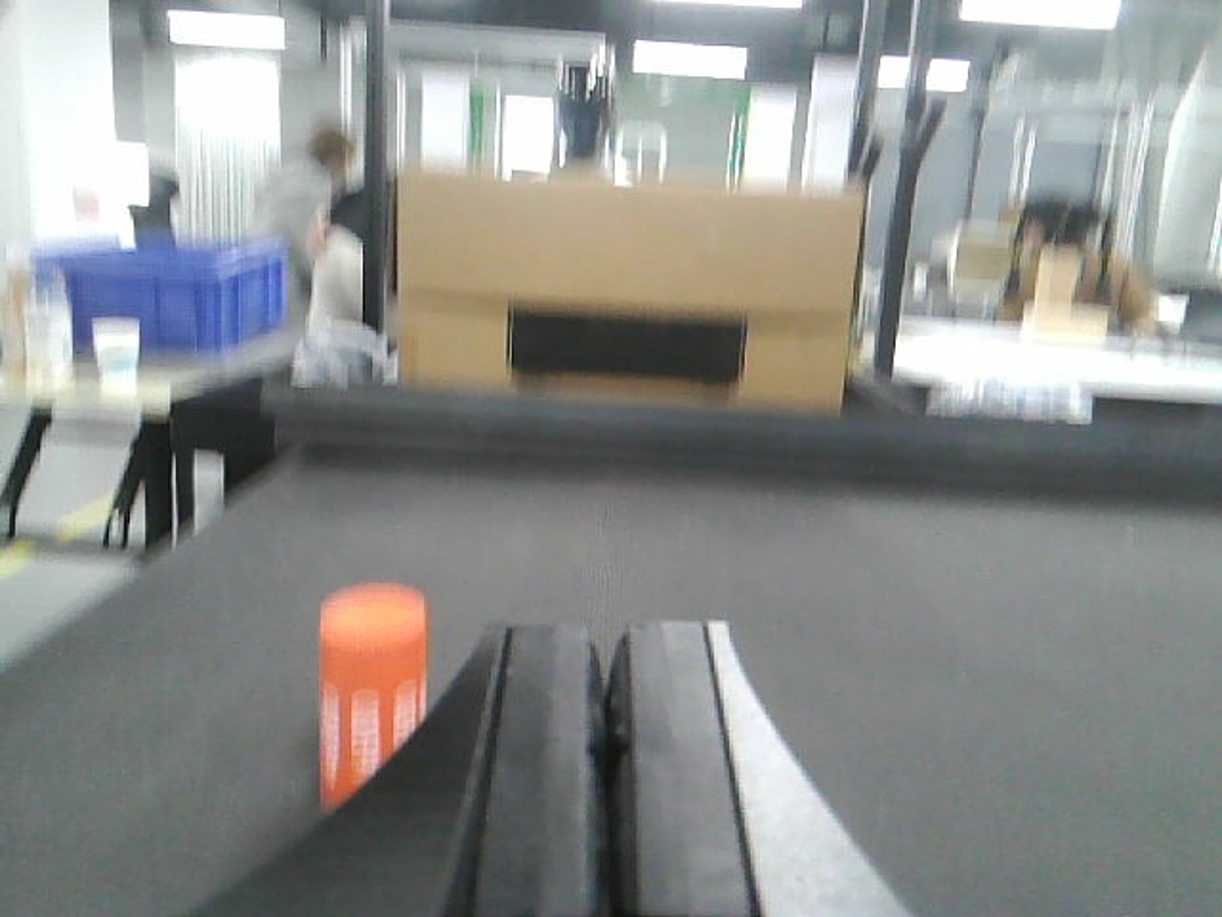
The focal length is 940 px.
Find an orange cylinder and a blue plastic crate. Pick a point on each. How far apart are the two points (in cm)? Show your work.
Orange cylinder: pixel (375, 621), depth ≈ 40.5 cm
Blue plastic crate: pixel (210, 300), depth ≈ 149.1 cm
Difference across the image ≈ 56.8 cm
Depth difference = 149.1 − 40.5 = 108.6 cm
Distance = √(difference across the image² + depth difference²) = √(56.8² + 108.6²) = 122.6 cm
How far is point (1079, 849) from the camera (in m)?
0.409
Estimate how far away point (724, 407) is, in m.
0.937
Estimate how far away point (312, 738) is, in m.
0.457
